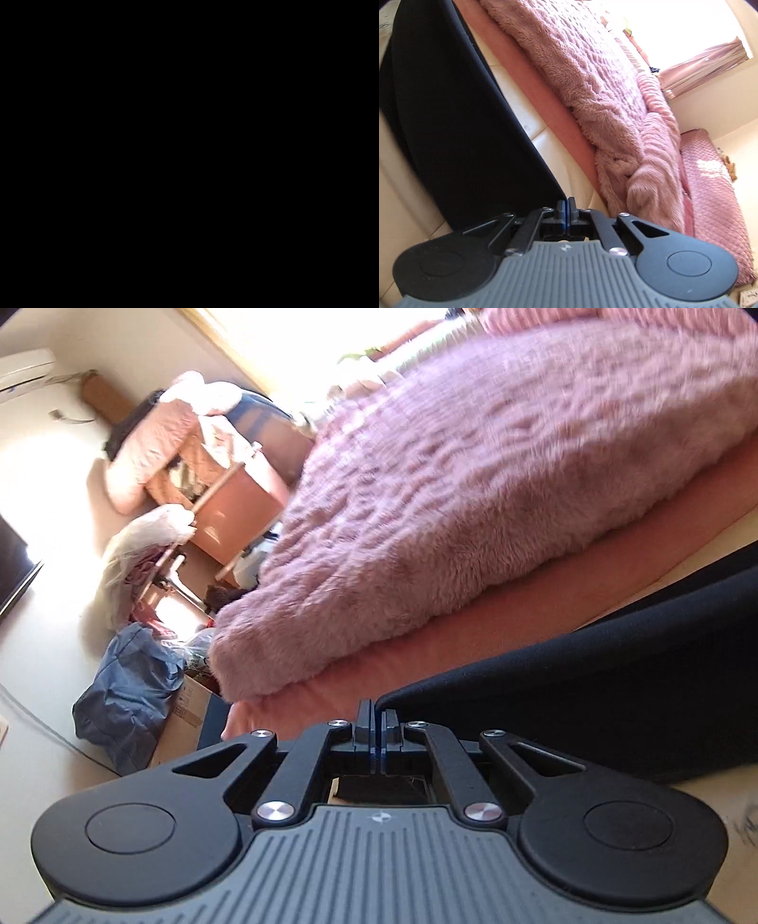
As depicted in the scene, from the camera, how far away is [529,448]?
1.078 feet

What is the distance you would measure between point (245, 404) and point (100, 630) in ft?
4.407

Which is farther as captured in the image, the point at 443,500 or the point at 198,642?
the point at 198,642

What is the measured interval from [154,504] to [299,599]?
1.566 metres

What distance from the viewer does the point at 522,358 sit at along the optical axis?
711mm

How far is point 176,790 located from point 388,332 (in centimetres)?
237.8

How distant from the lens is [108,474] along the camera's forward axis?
1.216 m

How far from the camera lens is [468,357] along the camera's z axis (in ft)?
3.474

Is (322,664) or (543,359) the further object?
(543,359)

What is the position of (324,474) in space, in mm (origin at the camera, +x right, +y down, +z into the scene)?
(-184, -500, 1089)

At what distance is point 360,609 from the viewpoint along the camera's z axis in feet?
1.226

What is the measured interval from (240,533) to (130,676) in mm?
970

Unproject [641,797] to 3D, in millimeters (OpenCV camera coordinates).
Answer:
(56, 37, 53)

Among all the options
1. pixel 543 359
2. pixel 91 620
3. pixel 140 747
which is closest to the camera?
pixel 543 359

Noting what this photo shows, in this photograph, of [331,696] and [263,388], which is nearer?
[331,696]

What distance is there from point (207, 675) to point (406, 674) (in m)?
1.078

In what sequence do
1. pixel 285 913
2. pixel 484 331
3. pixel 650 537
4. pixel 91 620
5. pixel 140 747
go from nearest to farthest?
1. pixel 285 913
2. pixel 650 537
3. pixel 140 747
4. pixel 91 620
5. pixel 484 331

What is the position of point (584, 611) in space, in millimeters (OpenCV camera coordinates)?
(199, -14, 303)

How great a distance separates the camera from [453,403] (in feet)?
2.403

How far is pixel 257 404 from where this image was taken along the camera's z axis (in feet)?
5.062

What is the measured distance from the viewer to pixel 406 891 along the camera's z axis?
0.041 metres

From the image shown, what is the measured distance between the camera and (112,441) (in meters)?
1.166

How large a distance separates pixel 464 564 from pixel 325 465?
39.78 inches
